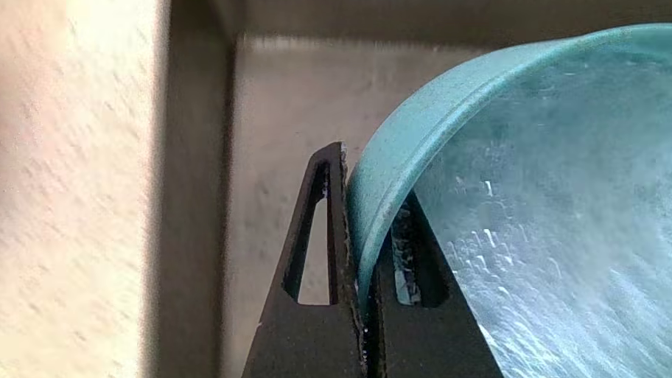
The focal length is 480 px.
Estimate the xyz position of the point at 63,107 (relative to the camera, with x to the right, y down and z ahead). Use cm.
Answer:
(-13.6, -4.1, 23.0)

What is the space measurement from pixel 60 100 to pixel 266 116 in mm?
228

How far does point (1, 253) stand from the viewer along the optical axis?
232mm

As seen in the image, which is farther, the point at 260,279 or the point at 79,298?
the point at 260,279

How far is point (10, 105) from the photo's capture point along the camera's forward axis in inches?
8.98

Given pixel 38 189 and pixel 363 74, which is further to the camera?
pixel 363 74

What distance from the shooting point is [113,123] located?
23.3cm

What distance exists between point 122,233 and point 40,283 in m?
0.050

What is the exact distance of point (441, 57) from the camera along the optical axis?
457 millimetres

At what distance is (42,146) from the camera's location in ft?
0.757

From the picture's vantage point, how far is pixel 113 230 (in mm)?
235

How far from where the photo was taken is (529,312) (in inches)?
7.29

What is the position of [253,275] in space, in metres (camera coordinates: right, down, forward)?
(-0.078, 0.080, 0.450)

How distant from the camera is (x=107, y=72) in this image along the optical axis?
0.752 ft

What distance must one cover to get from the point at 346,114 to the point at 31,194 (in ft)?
0.929

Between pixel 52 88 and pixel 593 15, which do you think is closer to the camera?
pixel 52 88

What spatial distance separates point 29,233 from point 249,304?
24.4cm

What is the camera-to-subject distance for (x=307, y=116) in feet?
1.469

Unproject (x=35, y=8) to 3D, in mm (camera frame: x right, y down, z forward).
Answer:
(-148, -89, 224)

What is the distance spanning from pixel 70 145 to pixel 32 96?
0.100ft

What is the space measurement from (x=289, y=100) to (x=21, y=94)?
0.247 meters
